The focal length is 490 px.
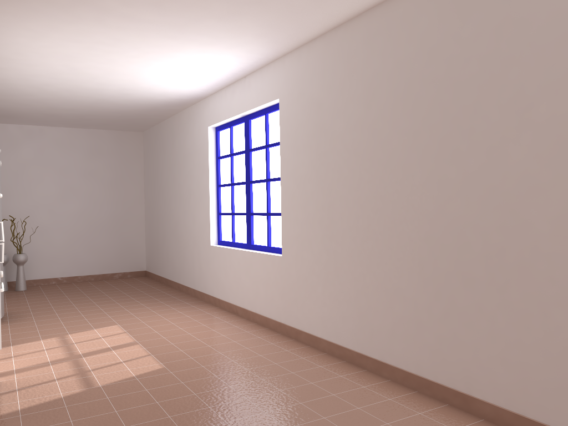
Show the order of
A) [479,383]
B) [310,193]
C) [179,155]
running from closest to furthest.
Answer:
[479,383] < [310,193] < [179,155]

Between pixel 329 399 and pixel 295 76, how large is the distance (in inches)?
103

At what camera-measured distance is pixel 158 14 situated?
338 cm

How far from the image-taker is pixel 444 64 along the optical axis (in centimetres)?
283

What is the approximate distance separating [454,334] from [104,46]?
342 cm

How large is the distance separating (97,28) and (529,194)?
123 inches

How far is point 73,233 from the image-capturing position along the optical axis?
794cm

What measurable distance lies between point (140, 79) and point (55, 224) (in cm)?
382

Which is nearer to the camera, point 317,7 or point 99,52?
point 317,7

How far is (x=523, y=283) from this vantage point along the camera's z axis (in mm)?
2427

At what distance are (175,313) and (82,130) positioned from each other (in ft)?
13.5

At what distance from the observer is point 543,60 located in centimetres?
232

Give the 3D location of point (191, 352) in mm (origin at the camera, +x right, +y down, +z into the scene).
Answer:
(-744, 1123, 3961)

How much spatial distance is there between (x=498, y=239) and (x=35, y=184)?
7172 mm

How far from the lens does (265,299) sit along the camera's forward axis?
4.76m

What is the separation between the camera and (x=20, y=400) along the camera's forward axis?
3.02 m

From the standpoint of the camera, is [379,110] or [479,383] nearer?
[479,383]

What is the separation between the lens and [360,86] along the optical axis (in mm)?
3471

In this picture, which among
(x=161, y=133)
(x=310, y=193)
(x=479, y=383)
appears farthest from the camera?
(x=161, y=133)

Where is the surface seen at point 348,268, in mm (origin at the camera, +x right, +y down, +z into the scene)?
(477, 412, 3632)

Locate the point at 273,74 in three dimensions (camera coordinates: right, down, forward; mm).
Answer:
(-100, -1277, 4538)

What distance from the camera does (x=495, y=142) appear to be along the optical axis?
2.55m

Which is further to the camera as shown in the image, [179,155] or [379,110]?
[179,155]
